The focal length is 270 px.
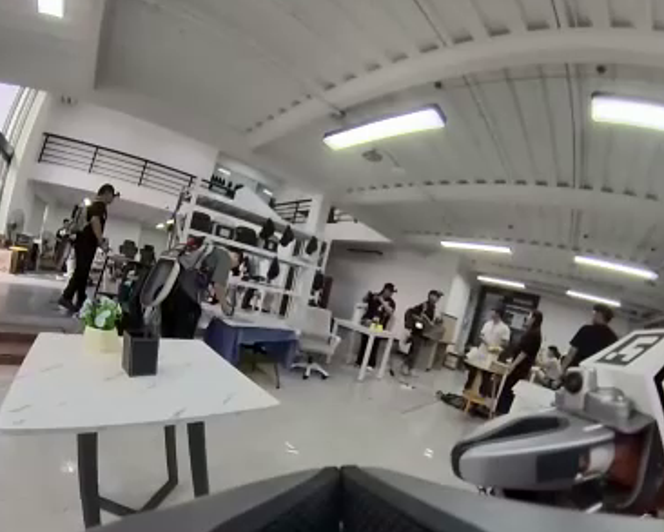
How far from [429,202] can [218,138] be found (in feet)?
10.373

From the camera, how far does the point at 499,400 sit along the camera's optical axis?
304.6 centimetres

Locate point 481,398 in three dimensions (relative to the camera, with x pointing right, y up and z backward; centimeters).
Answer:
(202.9, -167.1, -307.0)

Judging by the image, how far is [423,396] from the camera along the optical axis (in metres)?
3.521

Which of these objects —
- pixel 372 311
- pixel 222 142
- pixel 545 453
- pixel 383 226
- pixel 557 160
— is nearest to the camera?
pixel 545 453

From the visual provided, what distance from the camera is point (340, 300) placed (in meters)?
6.175

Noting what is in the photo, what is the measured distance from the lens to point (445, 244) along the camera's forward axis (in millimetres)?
4968

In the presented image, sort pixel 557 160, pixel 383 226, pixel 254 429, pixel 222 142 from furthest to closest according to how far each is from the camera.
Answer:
pixel 383 226
pixel 222 142
pixel 557 160
pixel 254 429

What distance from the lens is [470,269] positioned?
569.8 centimetres

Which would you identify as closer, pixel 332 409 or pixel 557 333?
pixel 332 409

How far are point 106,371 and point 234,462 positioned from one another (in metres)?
1.129

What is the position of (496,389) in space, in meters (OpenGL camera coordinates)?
(2.278, -1.578, -3.135)

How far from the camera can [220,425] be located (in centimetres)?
168.3

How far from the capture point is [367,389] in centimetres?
336.0

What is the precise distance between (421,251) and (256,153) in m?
3.722

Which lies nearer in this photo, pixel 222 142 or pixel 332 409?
pixel 332 409

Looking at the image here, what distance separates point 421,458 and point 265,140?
12.313 ft

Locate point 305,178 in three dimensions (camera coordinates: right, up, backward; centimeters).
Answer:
(-40.6, 138.1, -437.3)

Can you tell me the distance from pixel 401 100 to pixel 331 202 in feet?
8.215

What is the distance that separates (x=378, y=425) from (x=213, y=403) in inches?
87.05

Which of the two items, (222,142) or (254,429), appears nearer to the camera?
(254,429)

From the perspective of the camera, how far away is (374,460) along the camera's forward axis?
5.536 ft

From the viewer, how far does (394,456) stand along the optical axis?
1794 millimetres
